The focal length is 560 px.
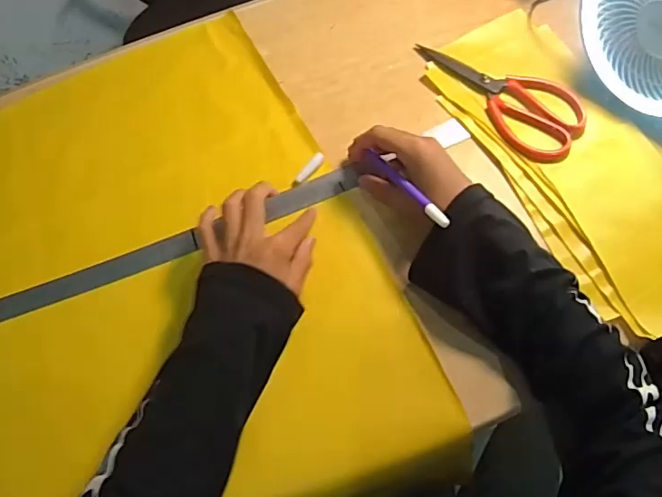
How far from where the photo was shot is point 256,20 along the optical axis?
671 millimetres

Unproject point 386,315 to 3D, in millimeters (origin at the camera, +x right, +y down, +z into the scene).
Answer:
(48, 56, 468)

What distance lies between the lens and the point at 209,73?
2.057ft

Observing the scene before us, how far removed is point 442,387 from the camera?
0.43 metres

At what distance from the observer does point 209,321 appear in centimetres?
40.5

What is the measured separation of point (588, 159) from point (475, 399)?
0.27 m

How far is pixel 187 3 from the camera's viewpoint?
3.970 ft

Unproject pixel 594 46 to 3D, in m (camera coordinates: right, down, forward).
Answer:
(0.297, -0.196, 0.526)

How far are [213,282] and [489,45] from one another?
42.0 cm

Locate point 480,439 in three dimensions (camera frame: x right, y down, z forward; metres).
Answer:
(0.228, 0.275, 0.758)

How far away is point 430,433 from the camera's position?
42.1 cm

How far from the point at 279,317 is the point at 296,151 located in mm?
192

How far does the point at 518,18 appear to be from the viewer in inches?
24.77

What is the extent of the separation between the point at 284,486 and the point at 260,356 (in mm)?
105

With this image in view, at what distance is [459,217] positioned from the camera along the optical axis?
0.46 m

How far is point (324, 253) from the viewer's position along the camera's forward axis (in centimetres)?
49.6
